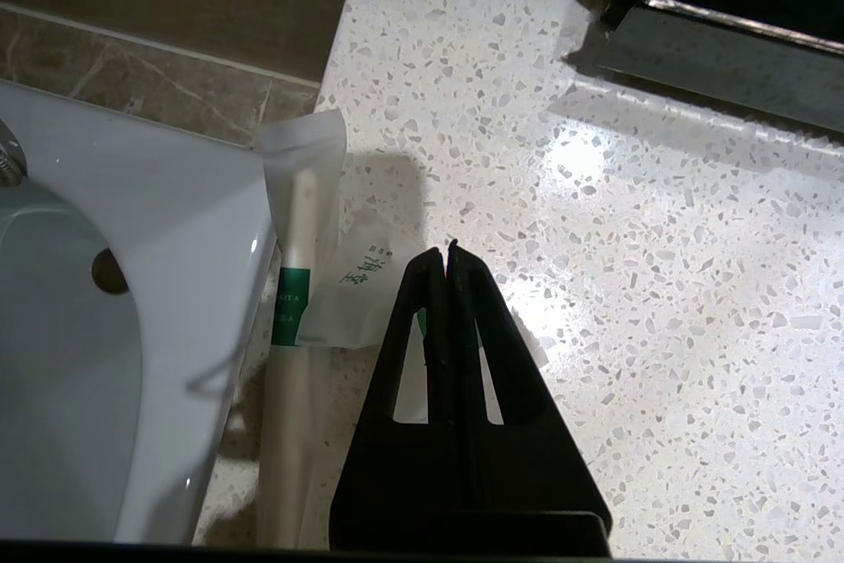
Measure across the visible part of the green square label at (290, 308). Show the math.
Actual size ≈ 2.8 cm
Endpoints: (287, 345), (295, 268)
Apparent size = √((295 - 287)² + (345 - 268)²) = 77 px
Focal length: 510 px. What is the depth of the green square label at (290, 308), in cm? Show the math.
Distance from the camera = focal length × actual size / apparent size = 510 × 2.8 / 77 = 18.5 cm
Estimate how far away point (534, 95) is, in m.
0.203
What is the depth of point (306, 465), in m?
0.200
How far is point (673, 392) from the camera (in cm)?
20.0
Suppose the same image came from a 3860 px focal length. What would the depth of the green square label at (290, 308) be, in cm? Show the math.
Distance from the camera = focal length × actual size / apparent size = 3860 × 2.8 / 77 = 140.4 cm
